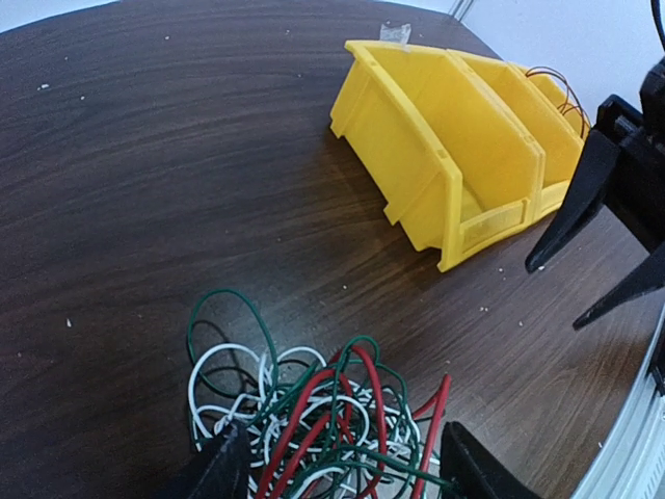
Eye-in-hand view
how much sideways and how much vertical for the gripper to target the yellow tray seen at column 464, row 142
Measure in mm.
About 111mm right and 63mm up.
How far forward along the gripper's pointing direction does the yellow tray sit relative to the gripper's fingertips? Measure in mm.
Still 253mm.
